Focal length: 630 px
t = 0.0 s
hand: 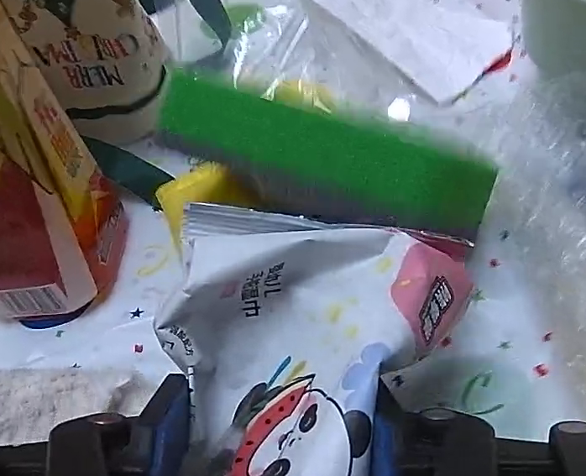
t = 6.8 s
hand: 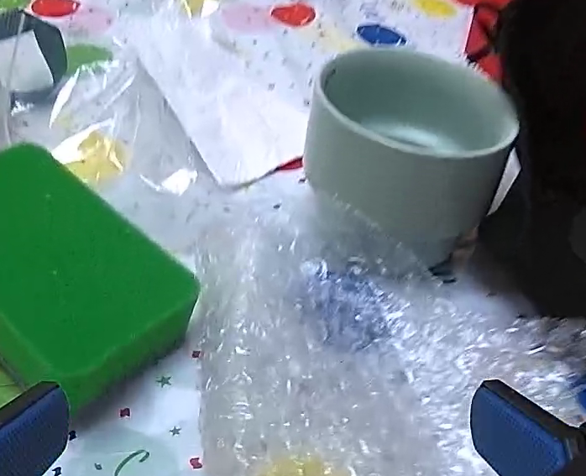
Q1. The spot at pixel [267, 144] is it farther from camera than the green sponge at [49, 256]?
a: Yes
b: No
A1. a

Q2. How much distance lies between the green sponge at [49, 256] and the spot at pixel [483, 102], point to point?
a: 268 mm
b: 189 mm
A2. b

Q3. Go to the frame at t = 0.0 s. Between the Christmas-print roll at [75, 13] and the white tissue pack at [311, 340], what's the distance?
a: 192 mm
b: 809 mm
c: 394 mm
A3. a

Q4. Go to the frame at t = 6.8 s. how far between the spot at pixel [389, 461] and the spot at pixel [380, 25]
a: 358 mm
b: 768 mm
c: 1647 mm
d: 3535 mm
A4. a

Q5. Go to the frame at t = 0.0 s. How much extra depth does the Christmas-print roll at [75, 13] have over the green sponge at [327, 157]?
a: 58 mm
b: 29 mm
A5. a

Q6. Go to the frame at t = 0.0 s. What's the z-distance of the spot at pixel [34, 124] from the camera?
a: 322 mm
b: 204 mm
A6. b

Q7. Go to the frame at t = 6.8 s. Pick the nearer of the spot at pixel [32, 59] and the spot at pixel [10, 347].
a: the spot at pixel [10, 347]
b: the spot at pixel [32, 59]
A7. a

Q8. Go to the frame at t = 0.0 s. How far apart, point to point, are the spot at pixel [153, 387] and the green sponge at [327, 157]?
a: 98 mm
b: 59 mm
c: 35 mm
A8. a

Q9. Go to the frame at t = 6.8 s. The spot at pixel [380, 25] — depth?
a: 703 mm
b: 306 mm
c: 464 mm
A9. c

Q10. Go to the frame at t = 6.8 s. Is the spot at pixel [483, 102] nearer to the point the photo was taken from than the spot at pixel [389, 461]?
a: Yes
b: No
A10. b

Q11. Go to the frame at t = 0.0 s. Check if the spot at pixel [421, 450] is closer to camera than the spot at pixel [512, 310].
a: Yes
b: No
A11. a

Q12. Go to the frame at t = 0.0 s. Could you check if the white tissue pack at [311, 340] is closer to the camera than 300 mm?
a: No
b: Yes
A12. b

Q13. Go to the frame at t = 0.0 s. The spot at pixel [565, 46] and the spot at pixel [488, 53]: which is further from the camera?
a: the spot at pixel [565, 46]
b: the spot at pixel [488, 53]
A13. b

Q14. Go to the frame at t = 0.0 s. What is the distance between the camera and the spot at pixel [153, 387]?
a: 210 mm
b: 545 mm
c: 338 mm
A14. a

